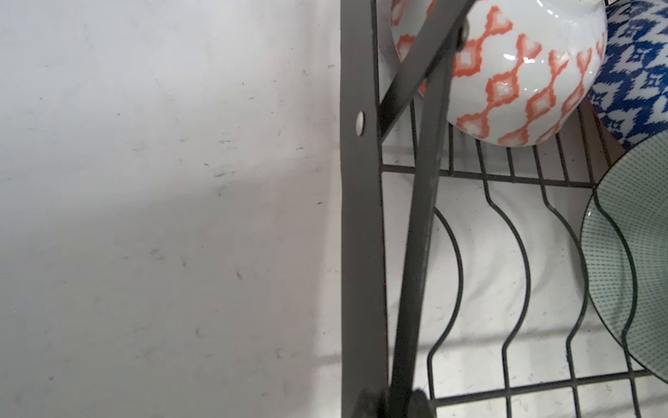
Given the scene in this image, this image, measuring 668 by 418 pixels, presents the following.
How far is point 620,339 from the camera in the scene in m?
0.157

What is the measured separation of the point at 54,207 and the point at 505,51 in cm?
18.2

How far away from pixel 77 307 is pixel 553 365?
0.194 m

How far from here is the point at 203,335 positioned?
0.147m

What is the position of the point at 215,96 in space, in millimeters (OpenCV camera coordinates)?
(-51, -47, 170)

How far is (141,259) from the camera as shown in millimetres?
150

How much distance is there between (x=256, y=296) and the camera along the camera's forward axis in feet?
0.500

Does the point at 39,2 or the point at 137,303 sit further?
the point at 39,2

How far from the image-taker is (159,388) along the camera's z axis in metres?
0.141

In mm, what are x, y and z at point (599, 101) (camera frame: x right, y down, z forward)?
(151, -57, 185)

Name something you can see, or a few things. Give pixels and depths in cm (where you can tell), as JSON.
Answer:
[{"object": "thin slanted strut", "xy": [423, 196]}, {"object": "blue-patterned bowl", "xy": [658, 82], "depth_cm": 16.2}, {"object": "orange-red diamond bowl", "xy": [504, 50], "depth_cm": 14.0}, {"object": "wavy dividers", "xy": [527, 274], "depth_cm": 16.8}]

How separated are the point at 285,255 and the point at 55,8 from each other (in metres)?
0.136

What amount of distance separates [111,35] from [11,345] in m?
0.116

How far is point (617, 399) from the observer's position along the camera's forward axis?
15.8cm

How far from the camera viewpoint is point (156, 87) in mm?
167

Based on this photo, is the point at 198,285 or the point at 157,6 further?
the point at 157,6

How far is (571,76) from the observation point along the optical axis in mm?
144
